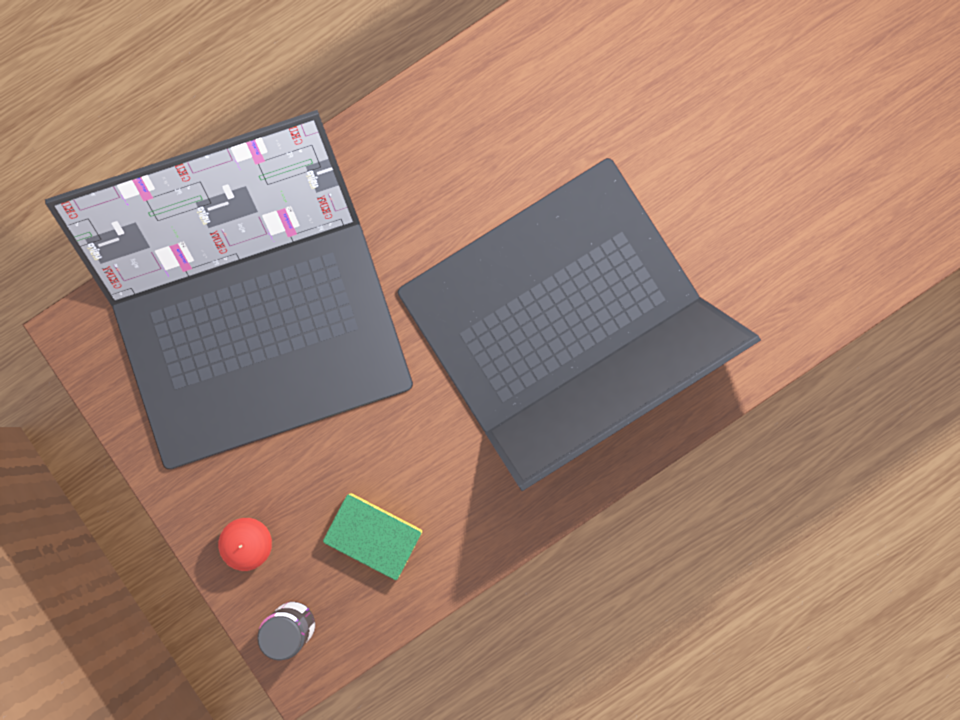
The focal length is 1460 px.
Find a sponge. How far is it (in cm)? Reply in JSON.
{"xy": [372, 536], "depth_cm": 196.6}
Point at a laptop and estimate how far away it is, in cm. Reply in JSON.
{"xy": [569, 323], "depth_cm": 199.8}
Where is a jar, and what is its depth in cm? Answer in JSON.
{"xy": [286, 631], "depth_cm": 184.8}
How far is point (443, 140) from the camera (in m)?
2.023
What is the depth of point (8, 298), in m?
2.731
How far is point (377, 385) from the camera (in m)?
1.995
